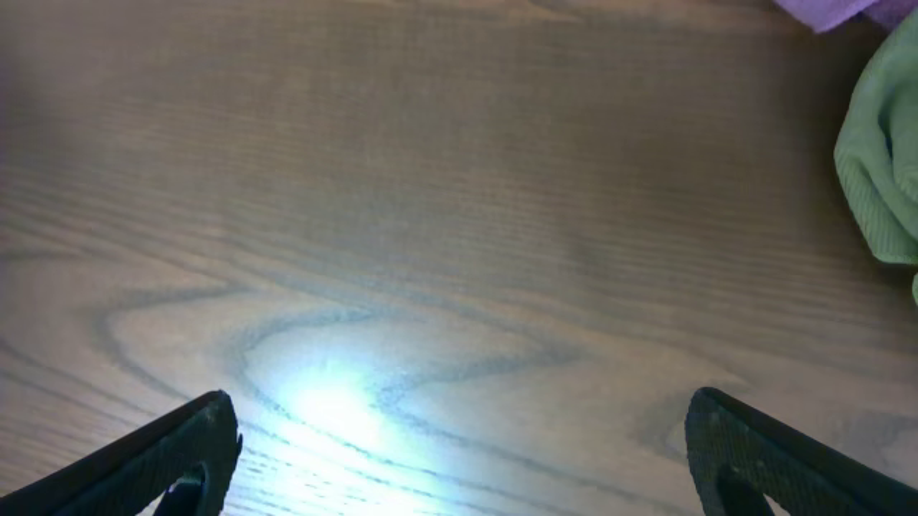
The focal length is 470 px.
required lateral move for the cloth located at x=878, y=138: right
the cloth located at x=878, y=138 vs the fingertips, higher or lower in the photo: higher
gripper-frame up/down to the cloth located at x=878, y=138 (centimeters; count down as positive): -3
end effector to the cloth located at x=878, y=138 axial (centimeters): 14
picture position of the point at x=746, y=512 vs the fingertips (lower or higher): lower
